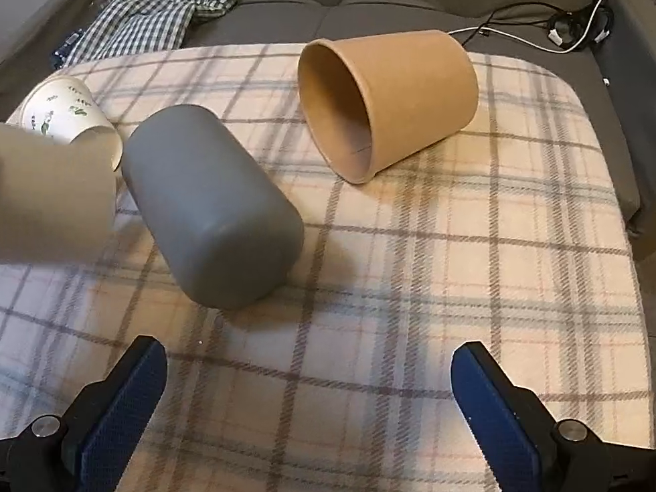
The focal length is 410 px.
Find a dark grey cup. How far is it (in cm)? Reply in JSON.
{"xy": [227, 232], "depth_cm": 17.3}
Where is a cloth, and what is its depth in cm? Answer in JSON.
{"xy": [308, 447], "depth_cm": 17.5}
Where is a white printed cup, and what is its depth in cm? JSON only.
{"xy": [63, 112], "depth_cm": 25.5}
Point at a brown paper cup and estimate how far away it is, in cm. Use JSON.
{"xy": [379, 100], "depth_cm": 19.9}
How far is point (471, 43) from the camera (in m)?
0.672
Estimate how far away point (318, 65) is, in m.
0.248
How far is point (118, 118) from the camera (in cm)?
33.4
